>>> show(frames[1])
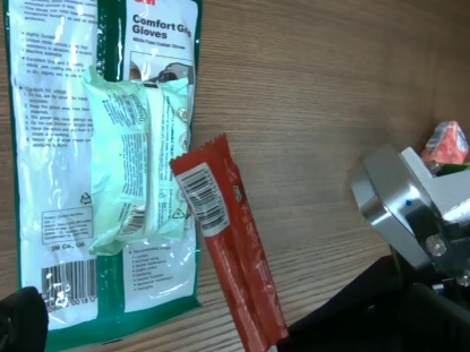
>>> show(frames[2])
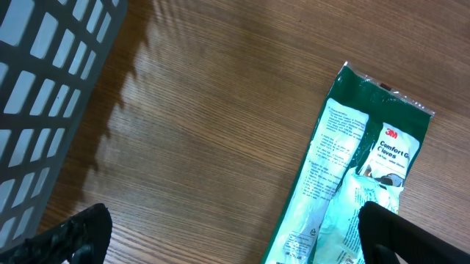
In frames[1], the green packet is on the left.
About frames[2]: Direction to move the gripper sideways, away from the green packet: left.
